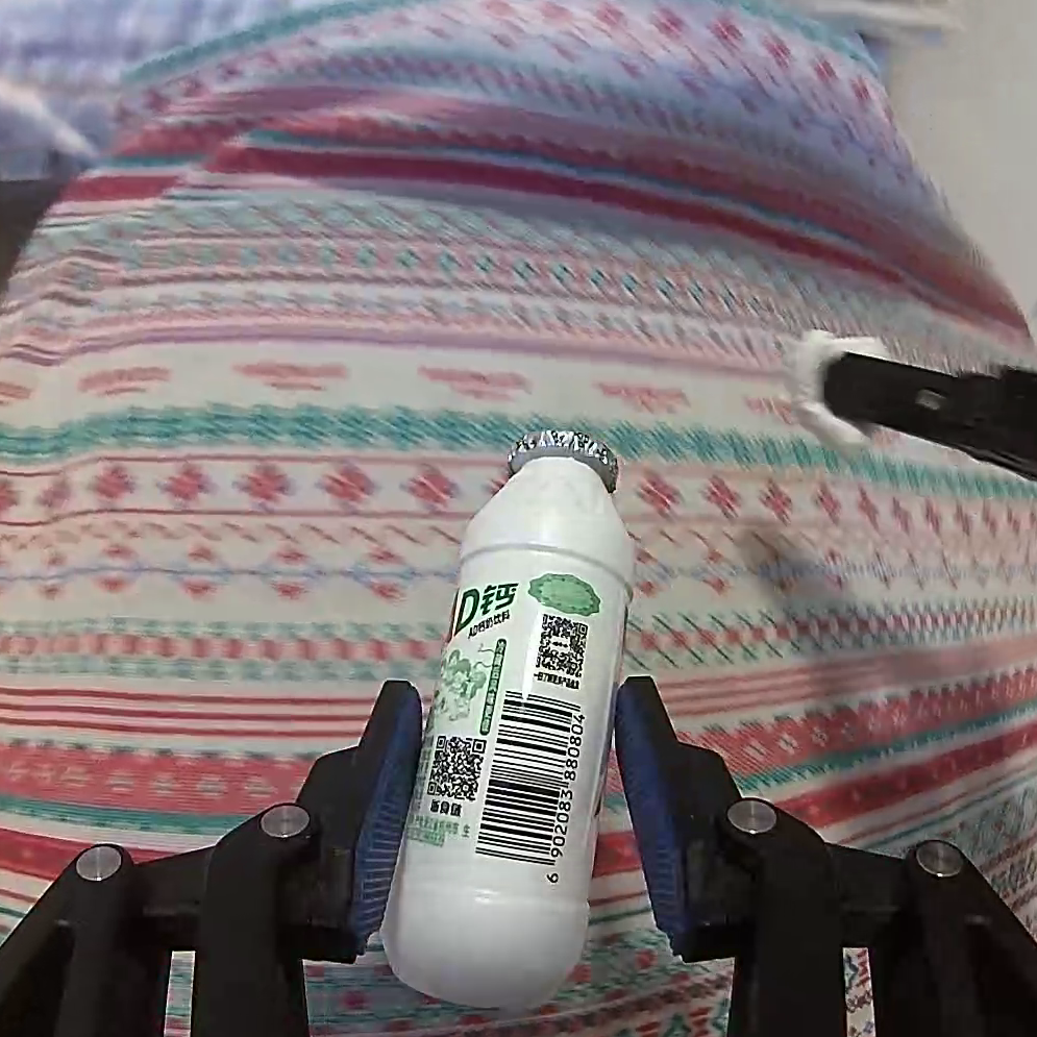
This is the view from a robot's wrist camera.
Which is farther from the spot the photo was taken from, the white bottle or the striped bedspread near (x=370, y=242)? I think the striped bedspread.
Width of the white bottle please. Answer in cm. Just about 2.8 cm.
